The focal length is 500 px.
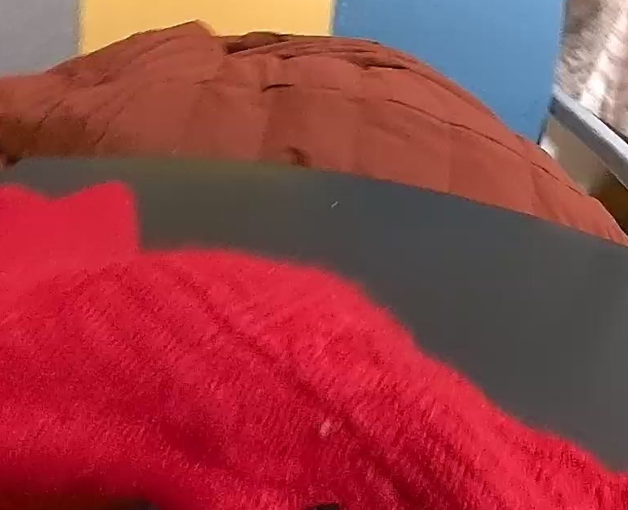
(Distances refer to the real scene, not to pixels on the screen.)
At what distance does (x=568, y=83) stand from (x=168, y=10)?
75.7 centimetres

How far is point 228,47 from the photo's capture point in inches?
21.94

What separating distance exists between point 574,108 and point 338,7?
1.283 ft

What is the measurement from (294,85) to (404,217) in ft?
0.67

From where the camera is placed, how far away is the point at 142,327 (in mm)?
124

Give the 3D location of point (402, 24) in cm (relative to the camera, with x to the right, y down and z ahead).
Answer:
(14.5, -36.3, 70.7)

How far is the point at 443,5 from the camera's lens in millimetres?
695

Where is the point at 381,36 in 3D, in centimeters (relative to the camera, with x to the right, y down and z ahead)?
(11.2, -34.2, 71.5)

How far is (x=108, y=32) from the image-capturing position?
68.9cm

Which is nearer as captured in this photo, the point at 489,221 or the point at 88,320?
the point at 88,320

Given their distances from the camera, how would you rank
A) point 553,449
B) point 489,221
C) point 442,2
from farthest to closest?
point 442,2, point 489,221, point 553,449

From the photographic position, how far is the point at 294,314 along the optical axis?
0.13 metres

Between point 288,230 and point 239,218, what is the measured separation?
24 millimetres

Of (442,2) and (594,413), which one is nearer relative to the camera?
(594,413)

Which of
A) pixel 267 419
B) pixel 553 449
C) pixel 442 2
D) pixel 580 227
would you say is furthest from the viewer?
pixel 442 2

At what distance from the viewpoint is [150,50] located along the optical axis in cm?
47.2

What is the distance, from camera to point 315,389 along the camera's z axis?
0.12 m

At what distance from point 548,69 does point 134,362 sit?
83.9 cm

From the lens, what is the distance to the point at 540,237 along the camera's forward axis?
10.82 inches

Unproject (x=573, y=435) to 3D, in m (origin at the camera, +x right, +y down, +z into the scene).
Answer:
(0.100, 0.060, 0.160)

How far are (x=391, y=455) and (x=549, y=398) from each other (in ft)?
0.31

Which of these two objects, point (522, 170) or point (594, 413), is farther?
point (522, 170)

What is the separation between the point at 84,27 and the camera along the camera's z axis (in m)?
0.68
